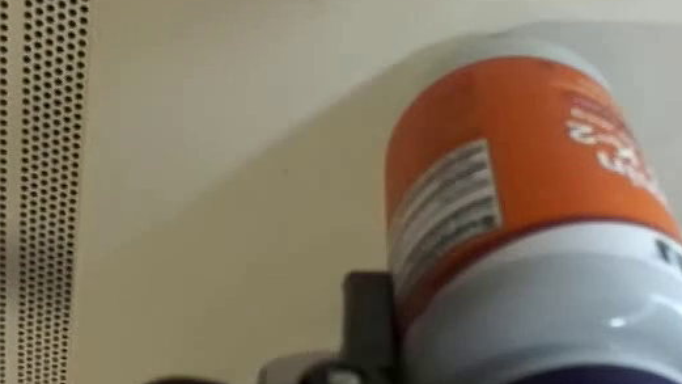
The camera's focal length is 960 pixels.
**I need the actual distance from the orange label seen at 550,143 to pixel 322,63, not the on-screen one. Roughly is fine.**
About 62 millimeters

**In the actual world, pixel 481,383 is how far from pixel 354,180? Roughly is fine.**
About 97 millimeters

**I want to know how far the orange label seen at 550,143 is from the camera. Roughly is fine.**
About 161 millimeters

**Camera distance of pixel 354,180? Roughly is fine.**
About 222 millimeters

**Let me know the depth of pixel 325,198. Roughly is fine.**
About 225 millimeters

**Would pixel 376,257 be more than 510 millimeters from the camera in this shot? (yes/no)**
No

